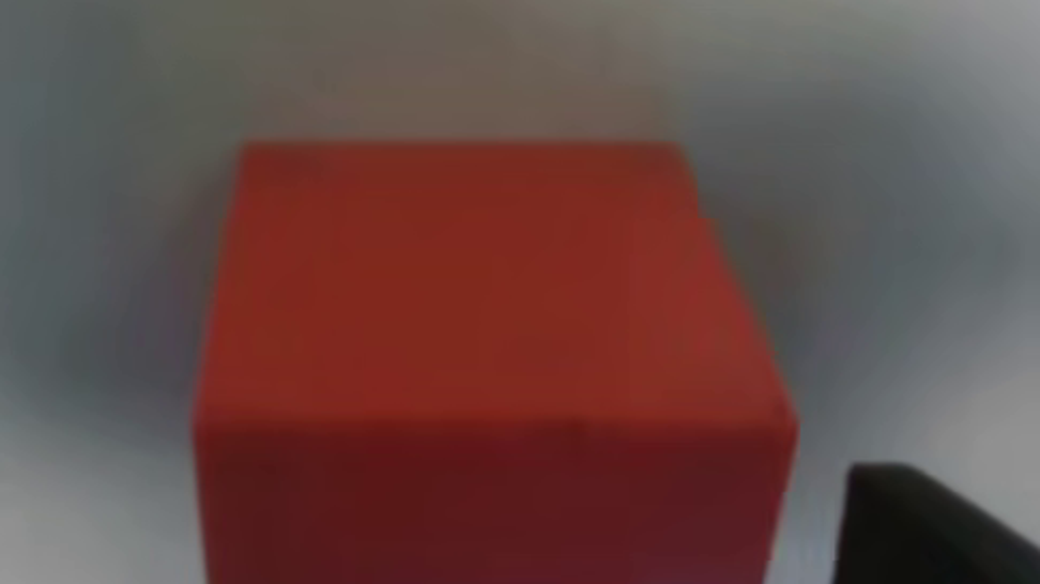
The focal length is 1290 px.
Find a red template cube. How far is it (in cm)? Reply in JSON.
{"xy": [495, 428], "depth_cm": 9.7}
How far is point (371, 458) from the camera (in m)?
0.10
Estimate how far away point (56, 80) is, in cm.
12.9
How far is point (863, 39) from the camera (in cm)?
12.6
